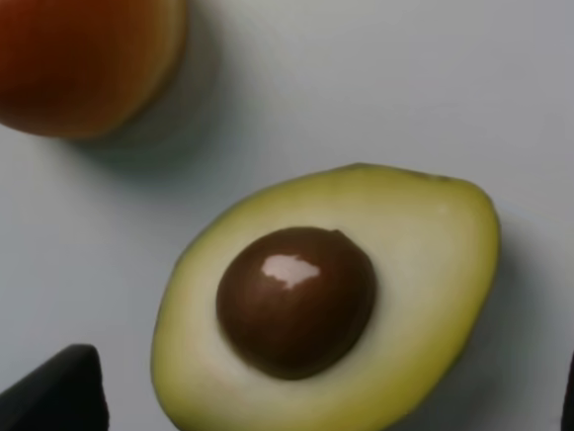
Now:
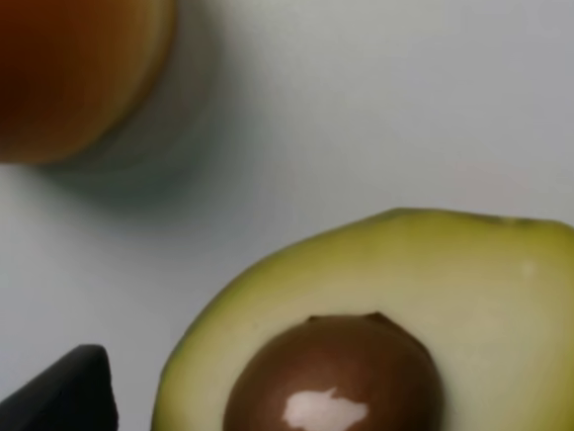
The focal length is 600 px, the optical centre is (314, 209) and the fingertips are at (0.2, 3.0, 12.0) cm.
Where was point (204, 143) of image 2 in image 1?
[206, 130]
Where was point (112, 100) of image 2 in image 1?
[136, 91]
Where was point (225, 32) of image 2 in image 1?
[225, 45]
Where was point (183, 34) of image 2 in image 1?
[192, 46]
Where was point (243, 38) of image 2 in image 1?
[239, 49]
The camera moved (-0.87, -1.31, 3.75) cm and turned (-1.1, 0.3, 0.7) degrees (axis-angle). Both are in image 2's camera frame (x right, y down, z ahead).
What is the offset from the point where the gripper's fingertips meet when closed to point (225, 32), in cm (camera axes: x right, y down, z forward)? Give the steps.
Match in image 1: (225, 45)
Lens distortion: small
Without the rotation = (225, 45) rotated by (1.1, -0.3, -0.7) degrees = (219, 34)
Shift in x = 219 - 225 = -6 px, too small to triangulate
Depth ≈ 14.5 cm
Right of the camera = (x - centre x) * depth / focal length = (225 - 314) * 14.5 / 600 = -2.2 cm
Down from the camera = (y - centre y) * depth / focal length = (32 - 209) * 14.5 / 600 = -4.3 cm
From the fingertips = (right, down, depth) - fingertips = (-2.2, -4.3, 14.5) - (0.2, 3.0, 12.0) = (-2.4, -7.3, 2.5) cm
Would the fingertips close on that exact spot? no
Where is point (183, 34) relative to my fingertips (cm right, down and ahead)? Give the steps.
Match in image 1: (192, 46)
Lens distortion: small
Without the rotation = (192, 46) rotated by (1.1, -0.3, -0.7) degrees = (186, 35)
Shift in x = 186 - 183 = 3 px, too small to triangulate
Depth ≈ 14.6 cm
Right of the camera = (x - centre x) * depth / focal length = (183 - 314) * 14.6 / 600 = -3.2 cm
Down from the camera = (y - centre y) * depth / focal length = (34 - 209) * 14.6 / 600 = -4.3 cm
From the fingertips = (right, down, depth) - fingertips = (-3.2, -4.3, 14.6) - (0.2, 3.0, 12.0) = (-3.4, -7.3, 2.6) cm
Would the fingertips close on that exact spot? no
